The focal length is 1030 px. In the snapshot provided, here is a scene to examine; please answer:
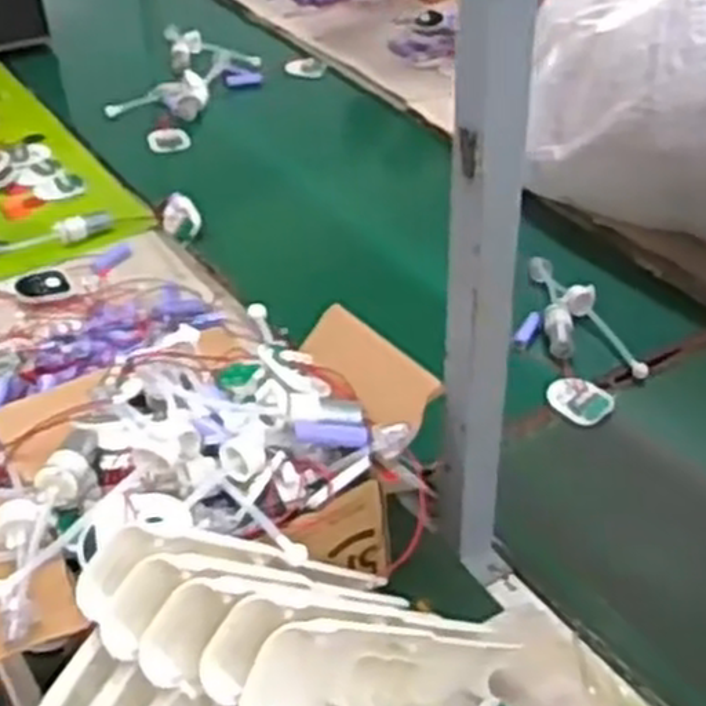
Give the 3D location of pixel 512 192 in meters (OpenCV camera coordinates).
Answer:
(0.092, -0.092, 0.594)

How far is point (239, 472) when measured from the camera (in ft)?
2.182

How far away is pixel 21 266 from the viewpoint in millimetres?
1139

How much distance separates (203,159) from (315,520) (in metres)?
0.858

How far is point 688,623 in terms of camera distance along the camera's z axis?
0.731 meters

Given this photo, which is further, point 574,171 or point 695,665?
point 574,171

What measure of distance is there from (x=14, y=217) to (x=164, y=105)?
34.5 centimetres

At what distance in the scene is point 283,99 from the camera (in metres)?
1.554

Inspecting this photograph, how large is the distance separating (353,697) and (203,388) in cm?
26.9

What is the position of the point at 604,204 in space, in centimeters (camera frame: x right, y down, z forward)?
(28.7, -16.8, 116.6)

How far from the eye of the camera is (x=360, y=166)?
1466 mm

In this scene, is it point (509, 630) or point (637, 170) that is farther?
point (637, 170)

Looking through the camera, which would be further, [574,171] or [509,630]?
[574,171]

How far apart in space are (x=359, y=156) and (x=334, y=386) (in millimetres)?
784

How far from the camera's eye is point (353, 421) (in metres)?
0.697

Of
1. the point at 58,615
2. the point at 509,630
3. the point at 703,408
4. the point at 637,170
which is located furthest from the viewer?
the point at 637,170

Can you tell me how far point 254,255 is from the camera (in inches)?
51.36

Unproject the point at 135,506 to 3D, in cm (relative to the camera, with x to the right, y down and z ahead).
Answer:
(-13.5, 9.7, 64.9)

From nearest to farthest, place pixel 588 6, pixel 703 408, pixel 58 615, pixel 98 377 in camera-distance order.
pixel 58 615
pixel 98 377
pixel 703 408
pixel 588 6

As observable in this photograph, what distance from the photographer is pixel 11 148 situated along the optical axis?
4.455 feet

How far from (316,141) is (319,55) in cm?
22.3

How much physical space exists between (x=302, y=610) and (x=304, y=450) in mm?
180

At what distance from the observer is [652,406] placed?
94.1 centimetres
